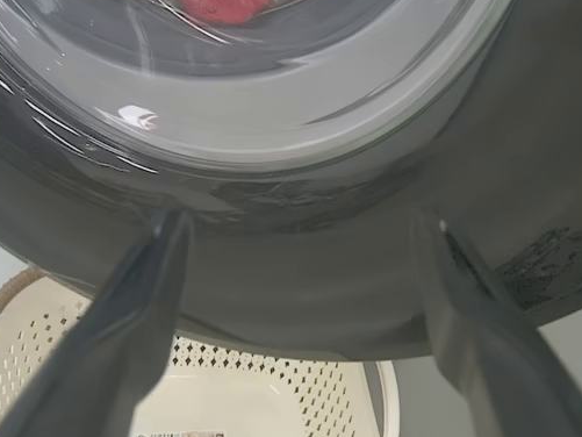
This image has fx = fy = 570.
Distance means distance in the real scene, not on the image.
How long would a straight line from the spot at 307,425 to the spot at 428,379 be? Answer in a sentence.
The distance from the spot at 307,425 to the spot at 428,379 is 155 millimeters.
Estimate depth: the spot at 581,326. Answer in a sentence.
Along the camera's viewing axis, the spot at 581,326 is 726 millimeters out.
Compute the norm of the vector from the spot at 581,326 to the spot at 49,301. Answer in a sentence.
The segment joining the spot at 581,326 and the spot at 49,301 has a length of 619 millimeters.
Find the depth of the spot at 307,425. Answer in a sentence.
The distance from the camera to the spot at 307,425 is 545 millimeters.
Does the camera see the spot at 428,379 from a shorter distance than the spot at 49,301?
nope
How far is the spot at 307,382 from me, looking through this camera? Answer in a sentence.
The distance from the camera to the spot at 307,382 is 548 millimeters.
